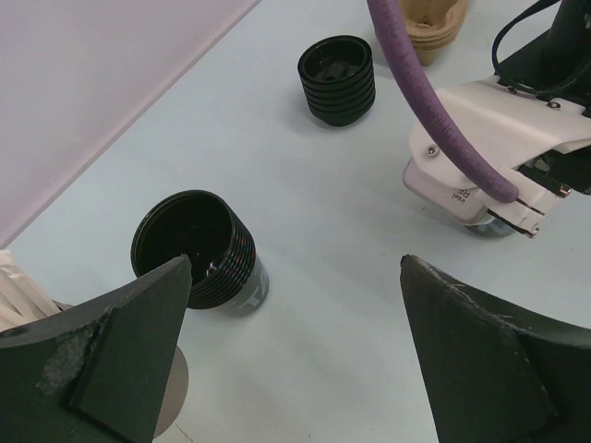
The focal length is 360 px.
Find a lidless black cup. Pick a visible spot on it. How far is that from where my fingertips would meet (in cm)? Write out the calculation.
Where the fingertips would meet: at (294, 267), depth ≈ 14.9 cm
Lidless black cup: at (194, 223), depth ≈ 32.8 cm
Forward = object depth - fingertip depth = 32.8 - 14.9 = 17.9 cm
Right of the fingertips ≈ -9.3 cm
Down from the fingertips ≈ -1.8 cm
Total distance = √(forward² + right² + down²) = √(17.9² + (-9.3)² + (-1.8)²) = 20.3 cm
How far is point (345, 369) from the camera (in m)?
0.343
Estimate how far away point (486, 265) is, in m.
0.359
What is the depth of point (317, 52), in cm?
45.3
